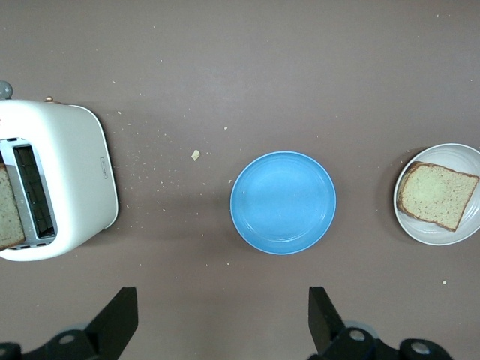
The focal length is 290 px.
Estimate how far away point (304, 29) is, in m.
0.512
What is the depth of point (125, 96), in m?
0.525
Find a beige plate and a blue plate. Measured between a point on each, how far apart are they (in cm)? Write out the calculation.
Beige plate: at (468, 161), depth ≈ 55.5 cm
Blue plate: at (283, 203), depth ≈ 56.2 cm
Offset across the image ≈ 36.6 cm
Depth offset = 56.2 - 55.5 = 0.7 cm
Distance = sqrt(offset across the image^2 + depth offset^2) = sqrt(36.6^2 + 0.7^2) = 36.6 cm
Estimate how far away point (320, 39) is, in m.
0.516
